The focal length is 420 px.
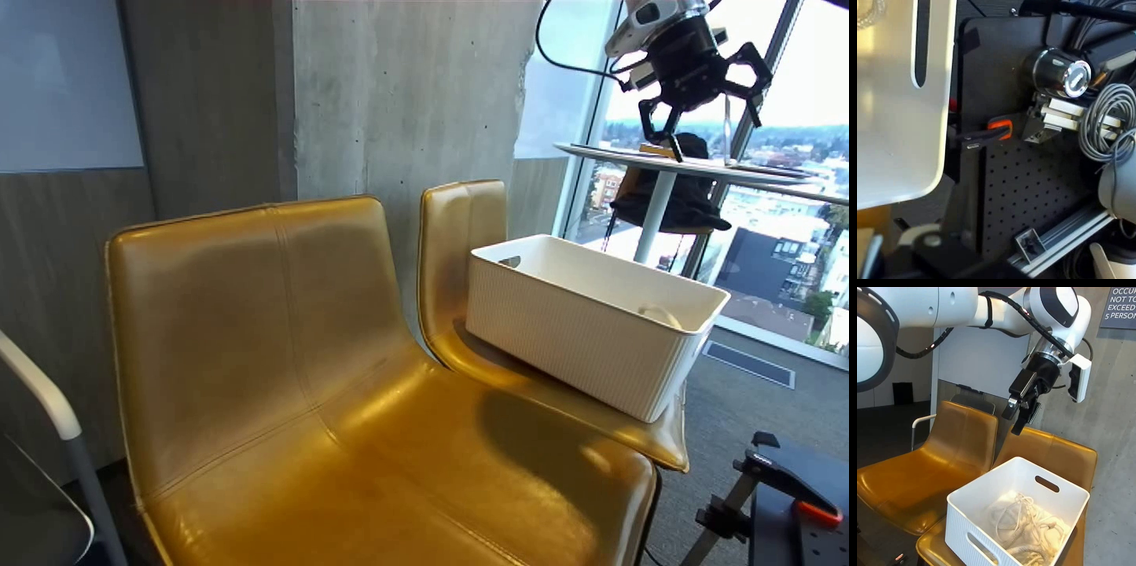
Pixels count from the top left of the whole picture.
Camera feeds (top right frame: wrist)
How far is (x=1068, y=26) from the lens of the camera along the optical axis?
65.0 cm

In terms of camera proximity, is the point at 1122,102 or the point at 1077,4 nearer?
the point at 1077,4

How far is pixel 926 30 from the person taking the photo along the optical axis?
1.401 feet

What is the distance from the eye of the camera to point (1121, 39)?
698 millimetres

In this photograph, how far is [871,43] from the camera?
1.575 ft

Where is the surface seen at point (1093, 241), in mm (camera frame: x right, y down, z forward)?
(208, 219, 882)

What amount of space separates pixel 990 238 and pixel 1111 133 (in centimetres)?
28.0

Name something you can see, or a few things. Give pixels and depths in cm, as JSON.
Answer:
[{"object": "bin", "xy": [891, 125], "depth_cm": 47.2}]

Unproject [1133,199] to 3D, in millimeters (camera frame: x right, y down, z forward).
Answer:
(246, 107, 737)

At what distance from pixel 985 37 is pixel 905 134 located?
0.636 feet

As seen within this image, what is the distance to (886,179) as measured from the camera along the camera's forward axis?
0.408m

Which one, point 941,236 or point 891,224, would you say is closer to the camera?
point 941,236

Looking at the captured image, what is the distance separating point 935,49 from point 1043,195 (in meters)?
0.424

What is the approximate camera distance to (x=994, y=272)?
0.310ft

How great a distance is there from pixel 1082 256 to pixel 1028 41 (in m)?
0.504

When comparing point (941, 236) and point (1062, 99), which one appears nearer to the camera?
point (941, 236)

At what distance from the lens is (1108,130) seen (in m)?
0.729

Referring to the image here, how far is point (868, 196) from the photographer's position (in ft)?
1.237
